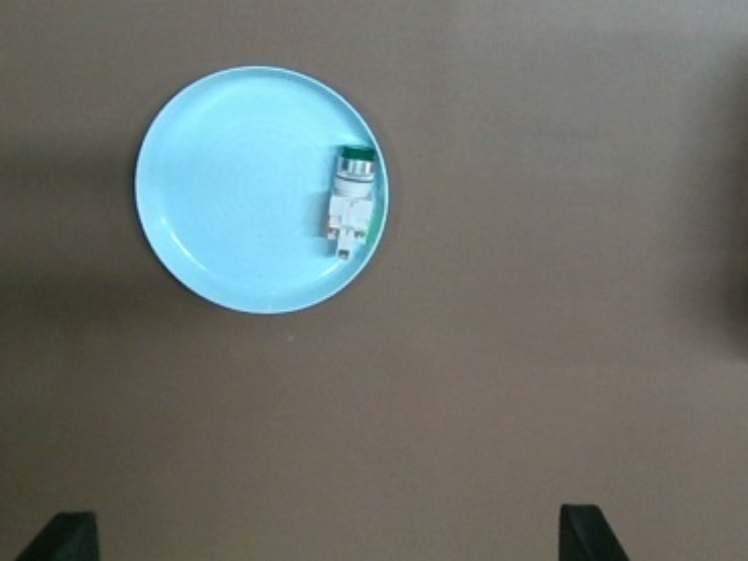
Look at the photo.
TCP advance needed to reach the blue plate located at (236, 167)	0.424 meters
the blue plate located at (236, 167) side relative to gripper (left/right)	Left
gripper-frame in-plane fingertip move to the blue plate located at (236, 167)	0.100 meters left and 0.073 meters up
